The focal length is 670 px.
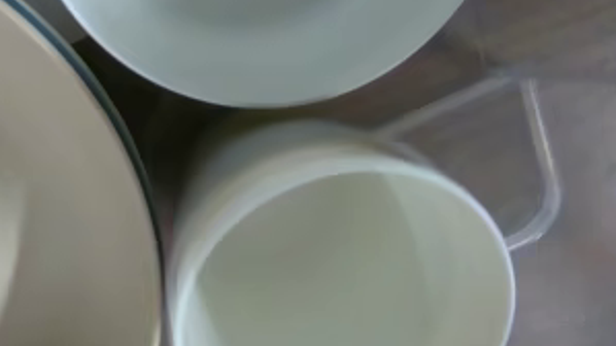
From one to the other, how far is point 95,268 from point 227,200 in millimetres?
75

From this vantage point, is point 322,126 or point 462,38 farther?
point 462,38

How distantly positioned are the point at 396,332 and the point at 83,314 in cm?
9.9

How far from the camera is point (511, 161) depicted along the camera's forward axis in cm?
27.8

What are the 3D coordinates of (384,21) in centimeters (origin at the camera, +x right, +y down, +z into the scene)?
(2.1, -4.3, 19.8)

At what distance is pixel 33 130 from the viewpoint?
190 millimetres

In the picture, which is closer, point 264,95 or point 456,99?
point 264,95

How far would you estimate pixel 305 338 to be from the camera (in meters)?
0.21

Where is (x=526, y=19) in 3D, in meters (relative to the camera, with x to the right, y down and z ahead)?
(0.078, -0.056, 0.263)

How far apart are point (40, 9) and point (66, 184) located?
62mm

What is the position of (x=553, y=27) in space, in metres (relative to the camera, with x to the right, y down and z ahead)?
(0.089, -0.053, 0.266)

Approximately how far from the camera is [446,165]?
272 millimetres

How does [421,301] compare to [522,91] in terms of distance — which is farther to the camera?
[522,91]

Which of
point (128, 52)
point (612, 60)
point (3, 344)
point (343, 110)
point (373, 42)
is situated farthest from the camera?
point (612, 60)

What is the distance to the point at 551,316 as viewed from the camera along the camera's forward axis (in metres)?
0.30

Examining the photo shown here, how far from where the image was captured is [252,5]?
0.701ft

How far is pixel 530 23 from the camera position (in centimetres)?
26.4

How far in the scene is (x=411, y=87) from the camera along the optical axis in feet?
0.85

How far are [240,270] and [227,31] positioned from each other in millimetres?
83

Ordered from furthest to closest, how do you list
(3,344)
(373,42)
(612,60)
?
(612,60) > (3,344) > (373,42)

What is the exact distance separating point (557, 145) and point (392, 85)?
0.07 metres

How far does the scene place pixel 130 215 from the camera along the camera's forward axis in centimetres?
18.2
